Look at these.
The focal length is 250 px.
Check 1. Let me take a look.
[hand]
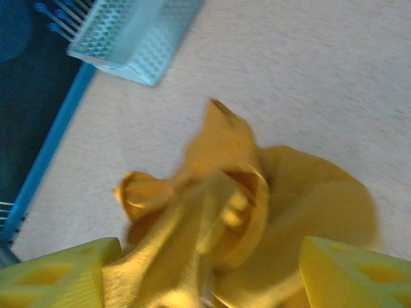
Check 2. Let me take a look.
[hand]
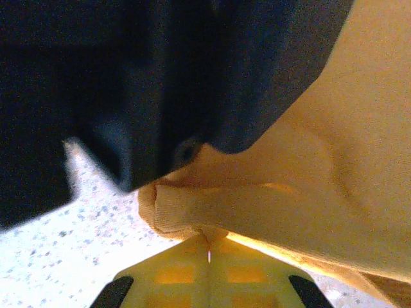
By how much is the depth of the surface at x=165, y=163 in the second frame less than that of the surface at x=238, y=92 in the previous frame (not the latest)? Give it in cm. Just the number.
35.5

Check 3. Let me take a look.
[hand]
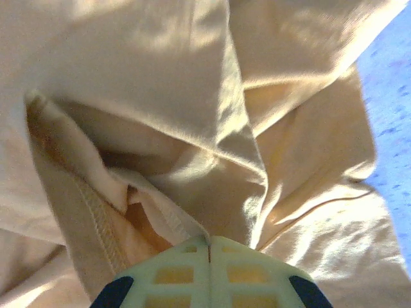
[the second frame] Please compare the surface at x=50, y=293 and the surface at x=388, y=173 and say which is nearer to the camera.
surface at x=388, y=173

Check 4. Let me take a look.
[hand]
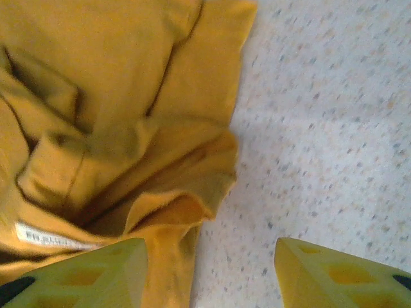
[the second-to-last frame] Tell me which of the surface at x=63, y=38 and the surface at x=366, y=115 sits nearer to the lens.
surface at x=63, y=38

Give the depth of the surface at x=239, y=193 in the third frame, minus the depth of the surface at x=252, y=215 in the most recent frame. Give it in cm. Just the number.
-3.5

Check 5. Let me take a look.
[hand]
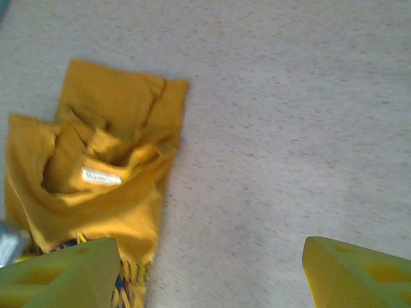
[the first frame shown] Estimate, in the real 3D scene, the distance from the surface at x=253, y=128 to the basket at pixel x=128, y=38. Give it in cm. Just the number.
39.5

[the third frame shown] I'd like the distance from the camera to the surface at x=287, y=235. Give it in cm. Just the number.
15.2

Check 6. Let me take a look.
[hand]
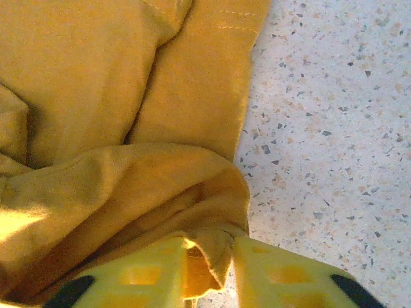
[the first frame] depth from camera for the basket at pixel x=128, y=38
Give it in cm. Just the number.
57.4

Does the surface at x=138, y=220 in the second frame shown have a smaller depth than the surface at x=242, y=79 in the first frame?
Yes

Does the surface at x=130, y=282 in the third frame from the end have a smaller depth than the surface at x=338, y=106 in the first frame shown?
Yes

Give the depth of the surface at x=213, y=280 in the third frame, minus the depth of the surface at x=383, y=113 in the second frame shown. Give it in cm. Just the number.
-4.8

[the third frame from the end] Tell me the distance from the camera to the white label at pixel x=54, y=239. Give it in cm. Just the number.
12.7

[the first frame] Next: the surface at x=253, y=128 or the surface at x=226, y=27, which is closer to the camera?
surface at x=253, y=128

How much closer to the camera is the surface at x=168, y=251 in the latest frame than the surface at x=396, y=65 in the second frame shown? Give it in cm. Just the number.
2.8

